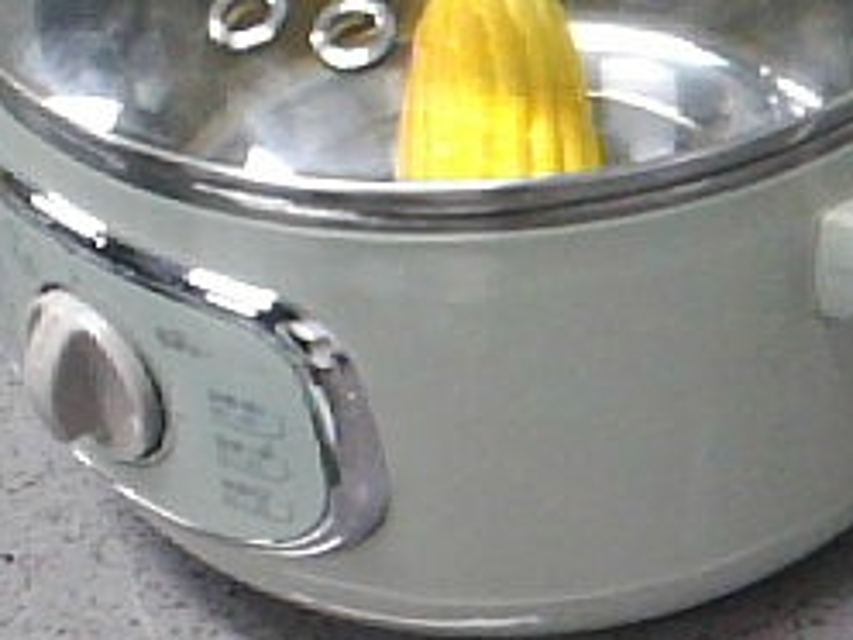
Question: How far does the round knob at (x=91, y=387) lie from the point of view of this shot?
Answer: about 0.354 m

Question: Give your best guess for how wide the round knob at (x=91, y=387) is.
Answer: about 0.037 m

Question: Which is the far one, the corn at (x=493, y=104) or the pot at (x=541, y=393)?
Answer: the corn

